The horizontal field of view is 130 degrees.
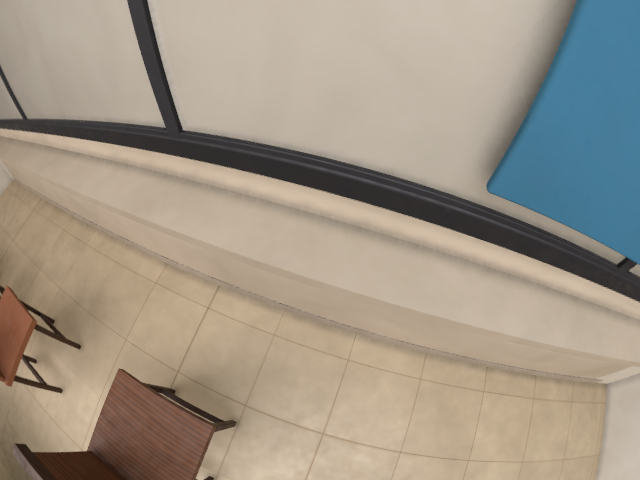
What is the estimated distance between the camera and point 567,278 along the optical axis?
53.9 cm

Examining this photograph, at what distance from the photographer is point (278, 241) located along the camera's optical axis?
0.646 metres

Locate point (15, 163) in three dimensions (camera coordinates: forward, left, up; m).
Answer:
(0.850, 1.672, 0.420)

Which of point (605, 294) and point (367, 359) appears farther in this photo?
point (367, 359)

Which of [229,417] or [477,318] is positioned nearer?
[477,318]

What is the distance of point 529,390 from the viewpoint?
46.74 inches

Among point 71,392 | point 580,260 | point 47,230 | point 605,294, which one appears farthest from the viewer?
point 47,230

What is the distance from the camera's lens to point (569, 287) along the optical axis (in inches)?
22.08

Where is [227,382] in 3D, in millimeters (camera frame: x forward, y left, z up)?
(1234, 462, -711)

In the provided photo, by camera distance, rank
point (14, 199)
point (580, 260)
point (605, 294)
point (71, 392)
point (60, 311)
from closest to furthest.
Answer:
point (580, 260), point (605, 294), point (71, 392), point (60, 311), point (14, 199)

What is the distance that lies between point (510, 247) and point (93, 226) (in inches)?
96.75

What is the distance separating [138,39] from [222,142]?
0.994 feet

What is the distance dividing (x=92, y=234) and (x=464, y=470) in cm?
285.6

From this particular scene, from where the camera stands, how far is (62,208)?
1.735 meters

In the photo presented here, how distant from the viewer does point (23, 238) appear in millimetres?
1599

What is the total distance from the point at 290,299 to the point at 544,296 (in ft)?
3.383

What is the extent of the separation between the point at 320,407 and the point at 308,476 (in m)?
0.366

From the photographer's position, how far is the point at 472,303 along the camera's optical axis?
57.3 cm

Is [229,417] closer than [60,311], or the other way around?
[229,417]

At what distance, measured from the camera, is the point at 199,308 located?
56.59 inches

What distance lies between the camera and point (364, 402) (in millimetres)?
1210

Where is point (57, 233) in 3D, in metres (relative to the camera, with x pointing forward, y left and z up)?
(1.650, 2.216, 0.055)

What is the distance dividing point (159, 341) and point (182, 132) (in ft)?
4.032
